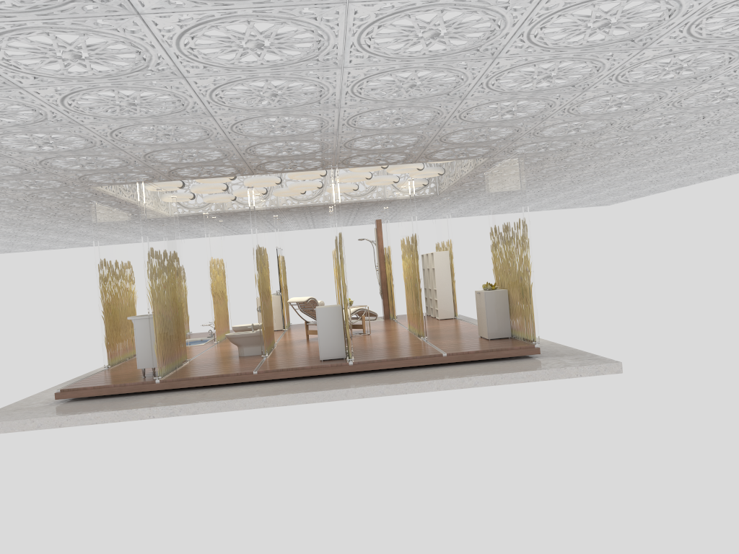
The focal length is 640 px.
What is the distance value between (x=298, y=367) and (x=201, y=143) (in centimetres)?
306

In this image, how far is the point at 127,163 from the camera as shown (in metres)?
8.11

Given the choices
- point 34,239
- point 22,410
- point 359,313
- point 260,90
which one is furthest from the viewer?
point 34,239

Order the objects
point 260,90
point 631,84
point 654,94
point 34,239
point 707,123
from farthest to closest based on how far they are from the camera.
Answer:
point 34,239 → point 707,123 → point 654,94 → point 631,84 → point 260,90

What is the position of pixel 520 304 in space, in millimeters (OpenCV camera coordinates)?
(2123, 380, 8987)

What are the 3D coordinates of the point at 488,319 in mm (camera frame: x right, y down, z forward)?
(1778, 639, 9525)

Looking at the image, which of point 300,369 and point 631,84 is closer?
point 631,84

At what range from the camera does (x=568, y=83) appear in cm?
608

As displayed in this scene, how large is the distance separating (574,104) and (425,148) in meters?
2.38

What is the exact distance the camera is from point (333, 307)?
28.8ft

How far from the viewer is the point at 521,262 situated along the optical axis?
28.8ft

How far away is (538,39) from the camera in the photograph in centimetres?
479

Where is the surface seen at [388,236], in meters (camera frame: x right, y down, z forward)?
(0.44, -0.93, 14.81)

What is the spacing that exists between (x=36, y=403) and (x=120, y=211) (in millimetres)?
4056

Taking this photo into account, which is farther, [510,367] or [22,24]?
[510,367]

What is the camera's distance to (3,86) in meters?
4.83

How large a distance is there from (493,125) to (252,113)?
3.03m

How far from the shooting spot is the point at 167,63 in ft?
15.2

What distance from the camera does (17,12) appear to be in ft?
11.9

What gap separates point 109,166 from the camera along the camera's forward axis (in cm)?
826

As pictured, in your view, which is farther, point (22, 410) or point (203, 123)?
point (22, 410)

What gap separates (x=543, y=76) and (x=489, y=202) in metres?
4.45

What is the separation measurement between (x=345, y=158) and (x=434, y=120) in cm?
215
